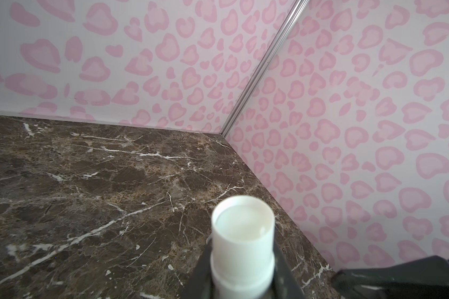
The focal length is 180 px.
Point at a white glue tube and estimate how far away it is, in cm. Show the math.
Position in the image: (243, 216)
Edge pixels: (212, 250), (273, 250)
Size in the image = 273 - 212 = 61 px
Actual size ≈ 2.2 cm
Depth = focal length · actual size / size in the image = 180 · 2.2 / 61 = 6.5 cm
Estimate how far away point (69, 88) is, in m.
0.434
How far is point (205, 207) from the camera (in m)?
0.479
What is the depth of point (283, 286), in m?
0.063
